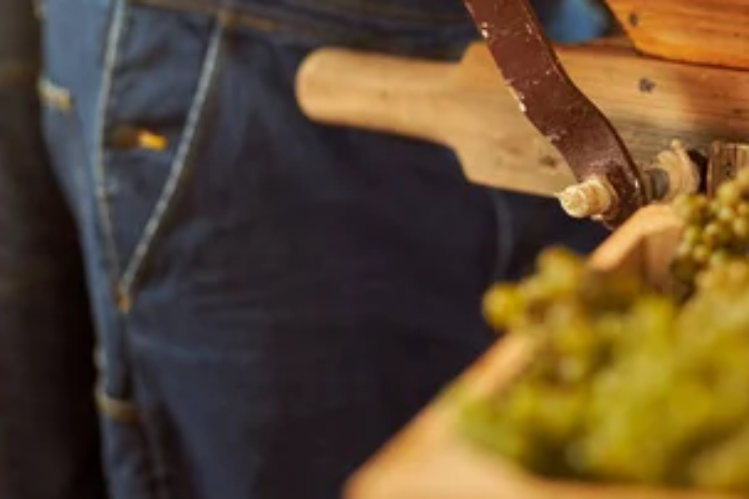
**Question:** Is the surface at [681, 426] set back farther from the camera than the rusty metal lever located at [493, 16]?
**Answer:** no

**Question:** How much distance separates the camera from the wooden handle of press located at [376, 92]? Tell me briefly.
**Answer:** About 144 centimeters from the camera.

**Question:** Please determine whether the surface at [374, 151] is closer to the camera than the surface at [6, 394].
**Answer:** yes

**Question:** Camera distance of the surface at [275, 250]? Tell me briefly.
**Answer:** Depth: 157 centimeters.

